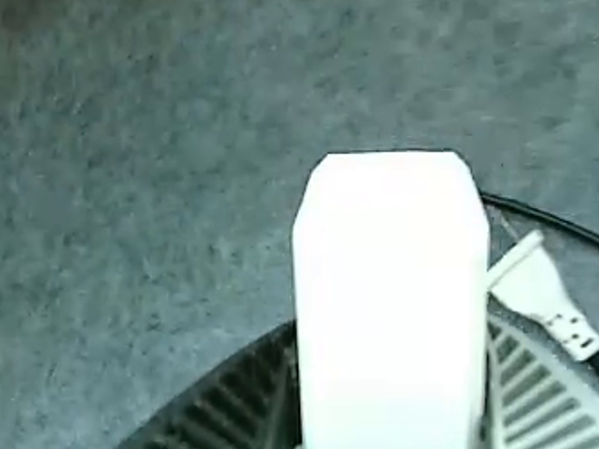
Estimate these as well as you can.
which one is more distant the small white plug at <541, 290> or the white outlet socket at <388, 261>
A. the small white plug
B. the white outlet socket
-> A
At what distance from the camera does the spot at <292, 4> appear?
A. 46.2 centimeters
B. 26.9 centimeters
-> B
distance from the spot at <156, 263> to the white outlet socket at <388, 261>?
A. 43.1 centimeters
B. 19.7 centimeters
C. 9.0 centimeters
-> B
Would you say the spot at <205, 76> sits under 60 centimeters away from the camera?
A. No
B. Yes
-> B
